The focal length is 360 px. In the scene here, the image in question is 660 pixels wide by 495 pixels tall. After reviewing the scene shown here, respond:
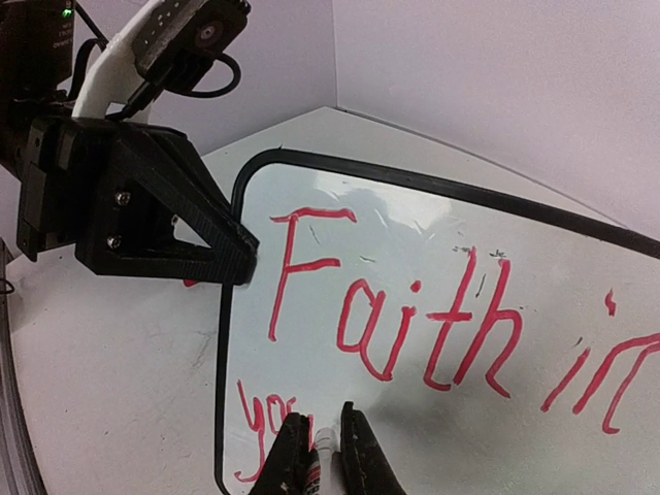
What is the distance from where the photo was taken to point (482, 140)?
21.69 inches

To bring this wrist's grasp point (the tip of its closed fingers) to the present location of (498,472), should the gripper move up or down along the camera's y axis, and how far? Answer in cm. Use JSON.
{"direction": "down", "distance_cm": 3.6}

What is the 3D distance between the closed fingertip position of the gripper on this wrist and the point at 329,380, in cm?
4.0

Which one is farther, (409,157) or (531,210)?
(409,157)

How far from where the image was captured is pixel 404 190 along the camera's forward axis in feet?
0.369

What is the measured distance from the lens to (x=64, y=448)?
222mm

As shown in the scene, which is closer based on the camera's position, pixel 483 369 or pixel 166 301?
pixel 483 369

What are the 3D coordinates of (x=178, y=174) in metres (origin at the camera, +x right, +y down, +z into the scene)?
(-0.059, -0.031, 0.138)

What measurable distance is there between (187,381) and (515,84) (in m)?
0.583

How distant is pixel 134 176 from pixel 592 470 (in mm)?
219

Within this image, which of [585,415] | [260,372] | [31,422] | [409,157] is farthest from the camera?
[409,157]

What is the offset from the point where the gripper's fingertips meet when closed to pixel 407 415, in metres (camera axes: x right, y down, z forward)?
(0.030, 0.012, 0.028)

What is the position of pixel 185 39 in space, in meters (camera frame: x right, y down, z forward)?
(-0.057, -0.087, 0.123)

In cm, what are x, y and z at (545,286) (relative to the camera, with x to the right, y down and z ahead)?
(7.1, 1.2, 9.7)

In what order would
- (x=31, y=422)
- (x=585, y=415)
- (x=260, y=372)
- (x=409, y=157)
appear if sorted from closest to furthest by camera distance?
(x=585, y=415) < (x=260, y=372) < (x=31, y=422) < (x=409, y=157)

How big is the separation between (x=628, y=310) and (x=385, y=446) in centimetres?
10.4

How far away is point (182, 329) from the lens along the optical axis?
12.63 inches

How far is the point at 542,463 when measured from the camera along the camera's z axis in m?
0.101

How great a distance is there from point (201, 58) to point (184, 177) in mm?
57

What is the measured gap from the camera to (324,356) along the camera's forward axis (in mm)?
134

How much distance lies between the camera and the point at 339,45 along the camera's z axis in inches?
26.15

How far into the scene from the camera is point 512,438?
0.347 ft

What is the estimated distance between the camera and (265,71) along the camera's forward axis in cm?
60.8

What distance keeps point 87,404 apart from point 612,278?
375mm

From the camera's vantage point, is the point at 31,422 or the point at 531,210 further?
the point at 31,422

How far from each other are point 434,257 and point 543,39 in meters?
0.494

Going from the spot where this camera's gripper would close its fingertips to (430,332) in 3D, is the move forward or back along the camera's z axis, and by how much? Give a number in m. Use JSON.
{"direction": "forward", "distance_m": 0.021}
